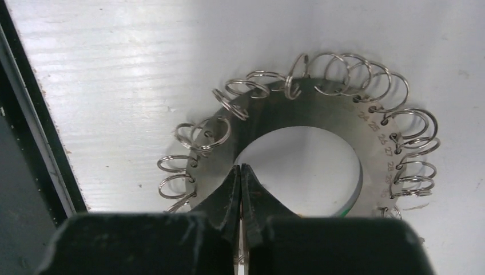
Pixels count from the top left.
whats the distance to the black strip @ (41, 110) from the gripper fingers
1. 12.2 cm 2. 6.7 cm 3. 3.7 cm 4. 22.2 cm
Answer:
1.
